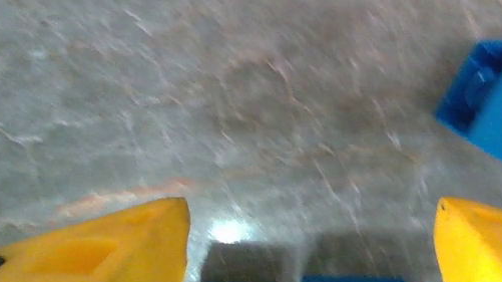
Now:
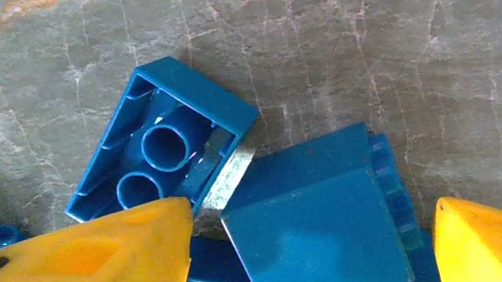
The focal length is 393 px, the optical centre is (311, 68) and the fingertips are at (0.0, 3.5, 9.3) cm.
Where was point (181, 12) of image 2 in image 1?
[212, 212]
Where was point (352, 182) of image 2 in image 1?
out of view
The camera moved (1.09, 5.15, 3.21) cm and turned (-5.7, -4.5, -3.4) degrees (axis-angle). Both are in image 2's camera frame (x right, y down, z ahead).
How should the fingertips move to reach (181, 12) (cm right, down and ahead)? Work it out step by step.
Same point in image 1: (212, 212)
Lens distortion: small
Without the rotation = (212, 212) rotated by (5.7, 4.5, 3.4) degrees = (240, 162)
Parallax in y = 162 - 12 = 150 px
Pixels from centre = 162 - 68 = 94 px
Depth = (focal length × move down - pixels from centre × move ahead) / parallax = (393 × 5.15 - 94 × 3.21) / 150 = (2023.95 - 301.74) / 150 = 1722.21 / 150 = 11.5 cm
Right of the camera = (x - centre x) × depth / focal length = (181 - 311) × 11.5 / 393 = -3.8 cm
Down from the camera = (y - centre y) × depth / focal length = (12 - 68) × 11.5 / 393 = -1.6 cm
Offset = (right, down, depth) - fingertips = (-3.8, -1.6, 11.5) - (0.0, 3.5, 9.3) = (-3.8, -5.1, 2.2) cm
Would closing now pinch that exact spot? no
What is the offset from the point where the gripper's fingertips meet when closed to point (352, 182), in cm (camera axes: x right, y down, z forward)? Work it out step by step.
Same point in image 1: out of view, so can't triangulate
Estimated depth ≈ 8.9 cm
Right of the camera = (x - centre x) × depth / focal length = (352 - 311) × 8.9 / 393 = 0.9 cm
Down from the camera = (y - centre y) × depth / focal length = (182 - 68) × 8.9 / 393 = 2.6 cm
Offset = (right, down, depth) - fingertips = (0.9, 2.6, 8.9) - (0.0, 3.5, 9.3) = (0.9, -0.9, -0.4) cm
Would closing now pinch that exact spot? maybe
